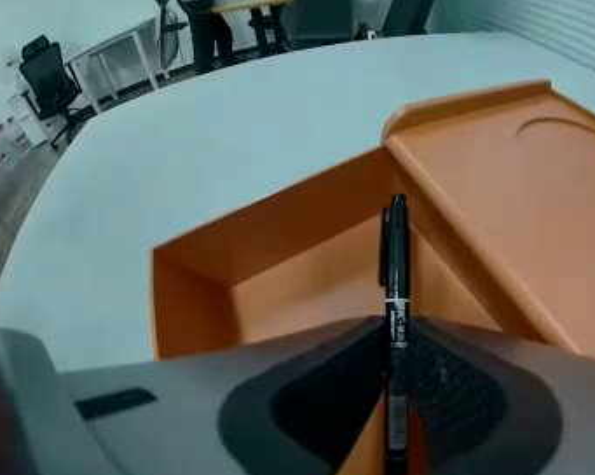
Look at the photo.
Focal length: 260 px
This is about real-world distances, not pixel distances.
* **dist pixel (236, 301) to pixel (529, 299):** 156 mm
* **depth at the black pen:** 113 mm
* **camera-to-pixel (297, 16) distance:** 1171 mm
